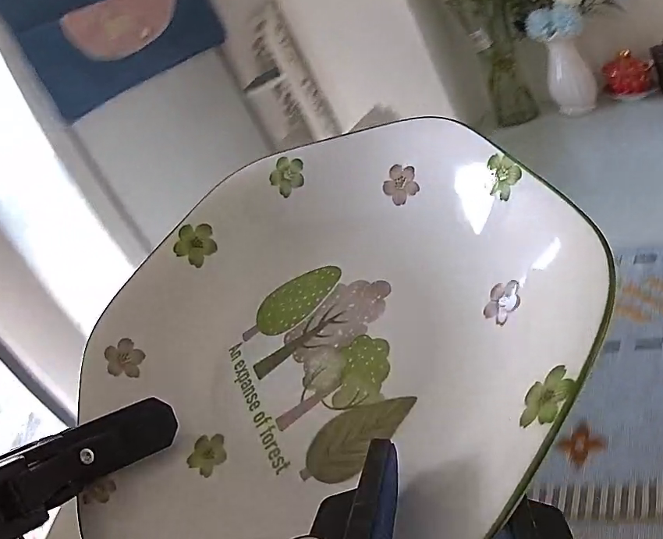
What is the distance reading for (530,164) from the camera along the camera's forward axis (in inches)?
28.72

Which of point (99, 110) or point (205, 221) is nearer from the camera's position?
point (205, 221)

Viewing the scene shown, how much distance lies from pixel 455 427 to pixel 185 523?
103mm

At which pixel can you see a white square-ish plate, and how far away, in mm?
(352,284), 182 mm

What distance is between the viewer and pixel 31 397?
4.219ft

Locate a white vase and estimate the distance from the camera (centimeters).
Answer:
[570, 77], 78.2 centimeters

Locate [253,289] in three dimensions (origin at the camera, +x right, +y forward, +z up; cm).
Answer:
(-3.3, 20.1, -0.8)

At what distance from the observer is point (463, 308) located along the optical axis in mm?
149

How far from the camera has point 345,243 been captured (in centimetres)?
19.5

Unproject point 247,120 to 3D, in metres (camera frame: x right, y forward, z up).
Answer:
(-0.232, 1.226, 0.393)

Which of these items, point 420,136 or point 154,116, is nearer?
point 420,136

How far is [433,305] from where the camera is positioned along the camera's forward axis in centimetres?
15.8

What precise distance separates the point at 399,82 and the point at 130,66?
0.570m

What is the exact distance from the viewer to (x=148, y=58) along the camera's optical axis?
94.8 centimetres

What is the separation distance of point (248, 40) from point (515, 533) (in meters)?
1.234

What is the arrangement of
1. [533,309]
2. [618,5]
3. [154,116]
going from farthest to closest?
[154,116] → [618,5] → [533,309]

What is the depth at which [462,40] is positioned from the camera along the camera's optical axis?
853mm

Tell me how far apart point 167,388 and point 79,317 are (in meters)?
1.249

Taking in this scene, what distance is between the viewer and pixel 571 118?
81.6 centimetres
